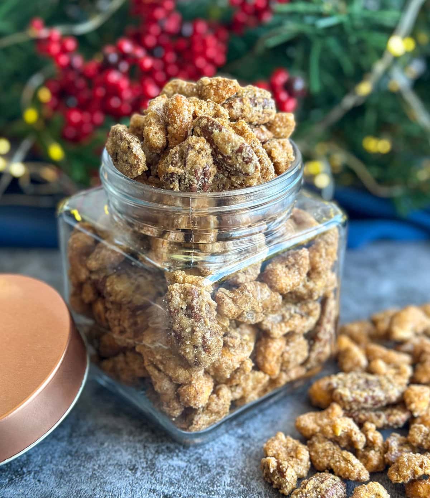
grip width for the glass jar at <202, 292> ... 0.093 m
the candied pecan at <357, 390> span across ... 0.015 m
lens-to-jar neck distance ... 0.302 m
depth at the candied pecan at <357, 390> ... 0.335 m
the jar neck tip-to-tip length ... 0.067 m
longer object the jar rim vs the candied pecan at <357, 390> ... the jar rim
